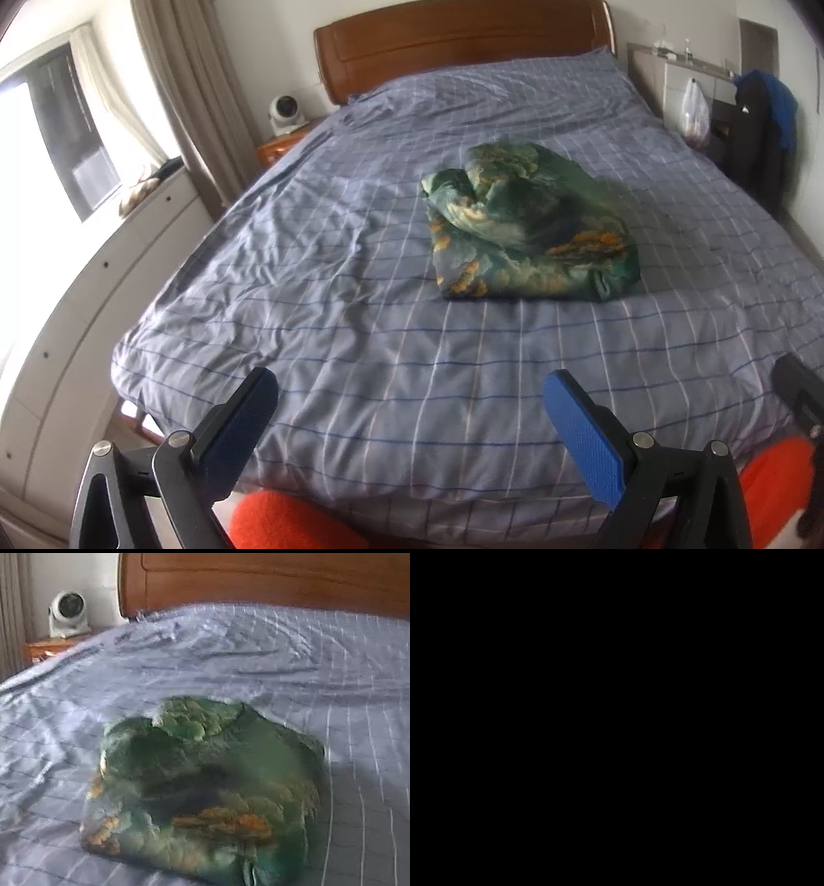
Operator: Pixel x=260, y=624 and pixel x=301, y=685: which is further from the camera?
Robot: pixel x=260, y=624
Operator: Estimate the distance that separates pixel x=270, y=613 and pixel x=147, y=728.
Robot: 140 centimetres
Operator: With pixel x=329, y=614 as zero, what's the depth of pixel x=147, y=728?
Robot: -126 centimetres
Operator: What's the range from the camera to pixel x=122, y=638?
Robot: 162 centimetres
